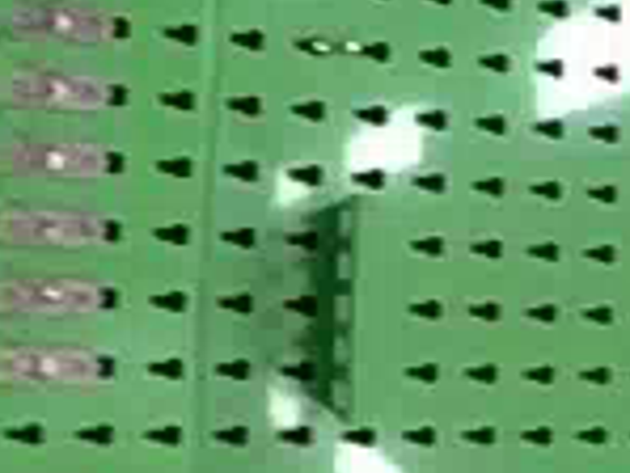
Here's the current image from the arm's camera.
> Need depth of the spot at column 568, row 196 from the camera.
Somewhere near 74.3 centimetres.
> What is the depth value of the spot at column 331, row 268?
It's 67.7 centimetres away.
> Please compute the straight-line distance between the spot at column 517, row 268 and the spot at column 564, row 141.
Just about 11.0 centimetres.
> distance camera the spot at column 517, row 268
Roughly 73.2 centimetres.
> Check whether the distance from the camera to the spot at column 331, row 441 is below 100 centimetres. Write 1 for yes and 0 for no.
1
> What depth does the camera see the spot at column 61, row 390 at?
The camera is 65.5 centimetres from the spot at column 61, row 390.
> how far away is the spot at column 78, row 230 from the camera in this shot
66.1 centimetres from the camera.
